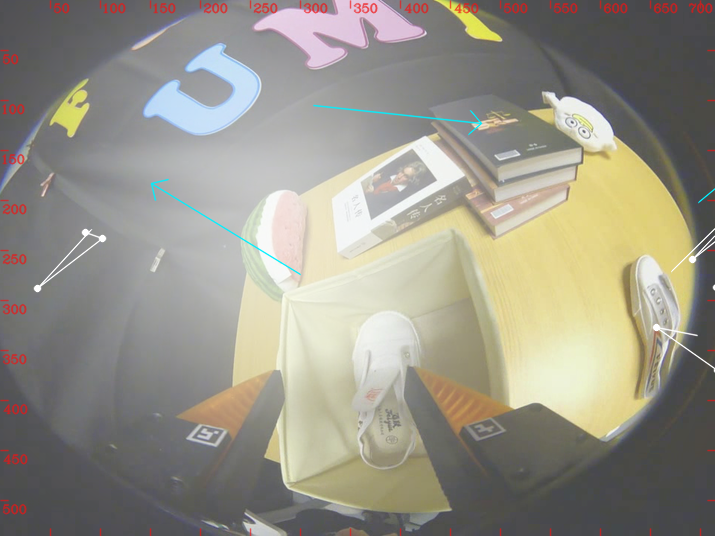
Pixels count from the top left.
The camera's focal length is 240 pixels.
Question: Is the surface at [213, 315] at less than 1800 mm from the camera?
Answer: Yep.

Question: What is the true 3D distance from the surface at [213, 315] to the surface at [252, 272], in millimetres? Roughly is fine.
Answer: 580 mm.

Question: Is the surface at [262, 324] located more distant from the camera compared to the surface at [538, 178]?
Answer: Yep.

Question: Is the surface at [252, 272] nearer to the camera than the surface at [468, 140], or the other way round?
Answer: The surface at [468, 140].

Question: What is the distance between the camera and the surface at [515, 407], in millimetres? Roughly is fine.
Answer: 208 mm.

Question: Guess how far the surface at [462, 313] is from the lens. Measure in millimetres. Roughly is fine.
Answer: 288 mm.

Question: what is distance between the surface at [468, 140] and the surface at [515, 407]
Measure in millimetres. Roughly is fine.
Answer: 421 mm.

